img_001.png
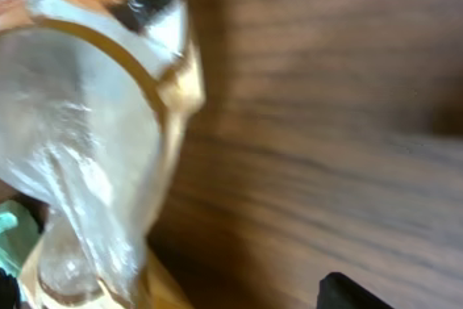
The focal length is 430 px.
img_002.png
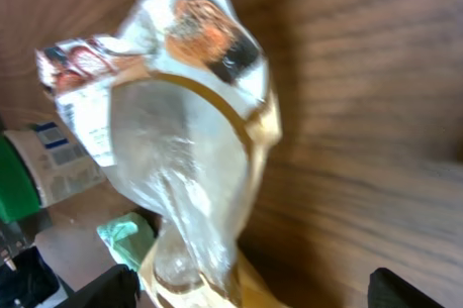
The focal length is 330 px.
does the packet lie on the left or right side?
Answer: left
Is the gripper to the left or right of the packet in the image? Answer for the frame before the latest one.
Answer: right
